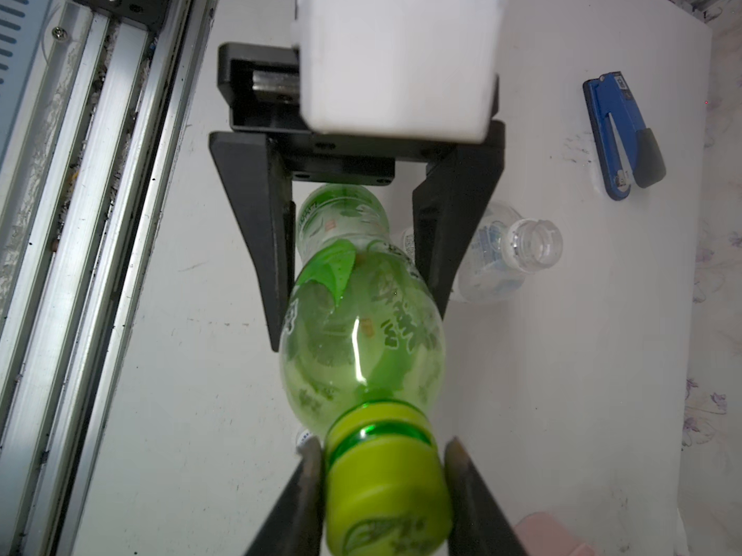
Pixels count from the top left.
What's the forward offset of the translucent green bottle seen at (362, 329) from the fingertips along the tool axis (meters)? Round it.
0.02 m
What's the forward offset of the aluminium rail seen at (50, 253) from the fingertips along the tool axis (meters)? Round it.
0.20 m
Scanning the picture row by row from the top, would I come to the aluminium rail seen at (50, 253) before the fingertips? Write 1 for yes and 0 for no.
1
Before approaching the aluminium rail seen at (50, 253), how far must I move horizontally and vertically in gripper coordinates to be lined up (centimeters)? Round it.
27 cm to the left / 4 cm down
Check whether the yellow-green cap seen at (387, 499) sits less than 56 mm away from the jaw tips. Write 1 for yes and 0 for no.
1
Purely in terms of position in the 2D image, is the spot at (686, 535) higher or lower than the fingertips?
lower
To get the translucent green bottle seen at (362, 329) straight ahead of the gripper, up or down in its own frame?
up
